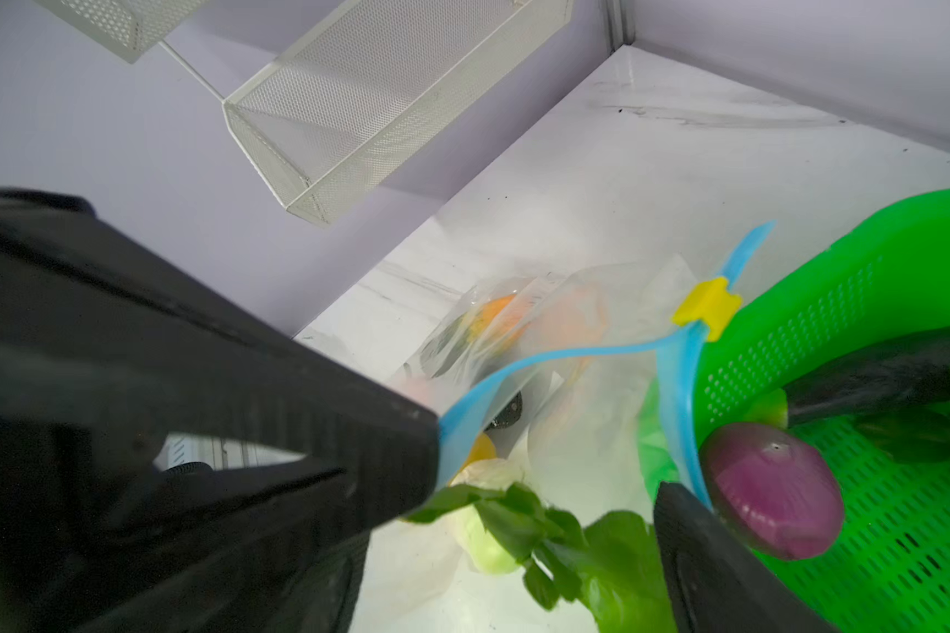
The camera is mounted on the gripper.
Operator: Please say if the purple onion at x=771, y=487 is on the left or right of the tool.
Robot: Right
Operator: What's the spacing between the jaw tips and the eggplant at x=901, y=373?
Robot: 28.5 centimetres
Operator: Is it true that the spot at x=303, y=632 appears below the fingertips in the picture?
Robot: Yes
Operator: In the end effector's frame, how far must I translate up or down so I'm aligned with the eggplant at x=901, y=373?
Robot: 6.0 centimetres down
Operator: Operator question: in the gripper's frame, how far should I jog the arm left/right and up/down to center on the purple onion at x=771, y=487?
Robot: 15.2 centimetres to the right, then 10.0 centimetres down
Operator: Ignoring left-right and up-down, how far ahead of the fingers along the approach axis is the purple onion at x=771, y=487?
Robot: 7.7 centimetres
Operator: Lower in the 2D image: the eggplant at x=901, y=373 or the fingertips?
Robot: The fingertips
